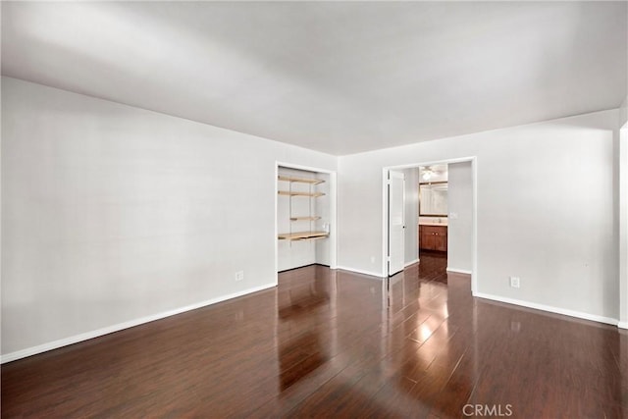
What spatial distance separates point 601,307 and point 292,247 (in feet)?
16.0

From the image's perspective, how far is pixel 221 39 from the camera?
1.86 meters

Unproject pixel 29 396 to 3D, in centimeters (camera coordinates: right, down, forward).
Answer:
(-213, 141, 199)

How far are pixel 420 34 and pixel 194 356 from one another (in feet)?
10.7

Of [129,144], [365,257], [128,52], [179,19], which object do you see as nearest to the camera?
[179,19]

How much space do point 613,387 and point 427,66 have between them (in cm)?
292

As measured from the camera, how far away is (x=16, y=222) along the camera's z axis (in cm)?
247

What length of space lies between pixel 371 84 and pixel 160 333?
136 inches

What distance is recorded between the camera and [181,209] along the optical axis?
3.57 metres

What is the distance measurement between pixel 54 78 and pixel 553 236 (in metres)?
5.92

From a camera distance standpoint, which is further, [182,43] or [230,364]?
[230,364]

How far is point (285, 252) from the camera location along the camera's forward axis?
5840 mm

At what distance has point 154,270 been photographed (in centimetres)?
333

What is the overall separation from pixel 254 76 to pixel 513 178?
12.5 feet

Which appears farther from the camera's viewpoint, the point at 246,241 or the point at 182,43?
the point at 246,241

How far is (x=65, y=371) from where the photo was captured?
7.55ft

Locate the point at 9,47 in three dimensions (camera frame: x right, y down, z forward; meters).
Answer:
(-2.25, -1.20, 1.96)

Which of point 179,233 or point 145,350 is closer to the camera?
point 145,350

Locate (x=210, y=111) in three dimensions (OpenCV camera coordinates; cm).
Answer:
(-128, -122, 329)

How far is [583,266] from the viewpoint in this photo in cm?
336

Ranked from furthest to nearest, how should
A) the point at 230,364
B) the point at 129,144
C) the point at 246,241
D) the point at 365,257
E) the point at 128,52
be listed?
the point at 365,257, the point at 246,241, the point at 129,144, the point at 230,364, the point at 128,52

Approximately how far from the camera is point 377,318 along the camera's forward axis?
3348 mm

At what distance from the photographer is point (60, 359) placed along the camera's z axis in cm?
247
